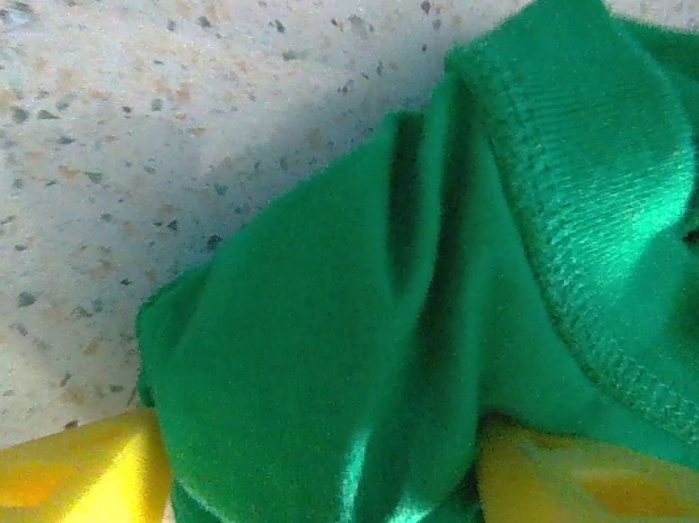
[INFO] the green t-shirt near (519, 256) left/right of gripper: right
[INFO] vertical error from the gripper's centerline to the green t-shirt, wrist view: up by 3.8 centimeters
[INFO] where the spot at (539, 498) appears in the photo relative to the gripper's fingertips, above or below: below
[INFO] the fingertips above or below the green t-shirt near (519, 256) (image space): below
